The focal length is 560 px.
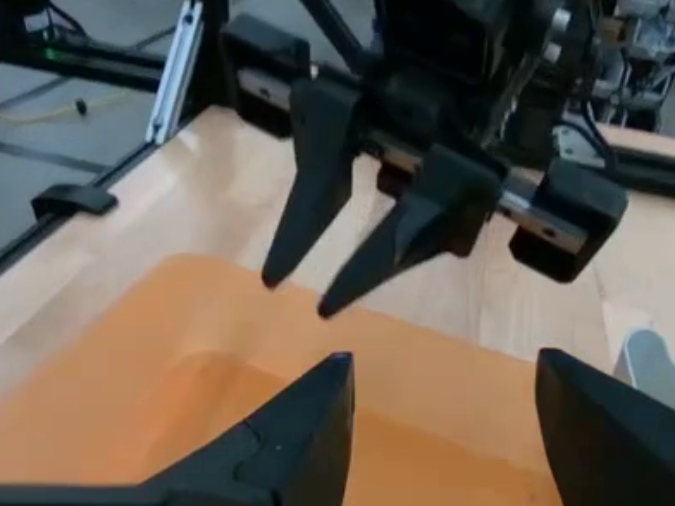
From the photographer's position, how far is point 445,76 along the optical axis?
0.229 m

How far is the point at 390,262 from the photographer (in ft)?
0.686

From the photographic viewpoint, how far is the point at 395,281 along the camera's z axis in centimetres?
41.9

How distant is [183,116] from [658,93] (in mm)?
1907

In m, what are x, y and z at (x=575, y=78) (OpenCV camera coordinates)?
(0.233, -0.171, 0.530)

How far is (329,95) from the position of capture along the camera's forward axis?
0.226m

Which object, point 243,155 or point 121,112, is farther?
point 121,112

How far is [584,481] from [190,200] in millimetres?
446

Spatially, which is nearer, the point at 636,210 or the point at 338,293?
the point at 338,293

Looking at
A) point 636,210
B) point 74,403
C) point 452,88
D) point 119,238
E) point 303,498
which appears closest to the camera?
point 303,498

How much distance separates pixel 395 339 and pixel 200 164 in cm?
29.8

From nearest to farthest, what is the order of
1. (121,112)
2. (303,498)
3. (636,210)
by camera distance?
(303,498)
(636,210)
(121,112)

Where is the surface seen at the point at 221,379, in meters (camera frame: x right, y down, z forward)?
(-0.068, 0.075, 0.332)

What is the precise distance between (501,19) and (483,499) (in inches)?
8.93

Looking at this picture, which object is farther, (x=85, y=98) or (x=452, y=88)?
(x=85, y=98)

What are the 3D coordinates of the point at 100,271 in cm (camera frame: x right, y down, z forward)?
(-16.5, 1.3, 40.4)

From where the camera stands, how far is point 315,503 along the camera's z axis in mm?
73

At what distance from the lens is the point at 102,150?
225.9cm

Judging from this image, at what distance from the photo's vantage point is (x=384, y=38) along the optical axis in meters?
0.230

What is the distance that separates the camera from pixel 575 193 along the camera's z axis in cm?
20.1

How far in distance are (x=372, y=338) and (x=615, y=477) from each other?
10.12 inches

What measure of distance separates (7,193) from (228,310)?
76.35 inches

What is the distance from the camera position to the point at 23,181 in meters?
2.042
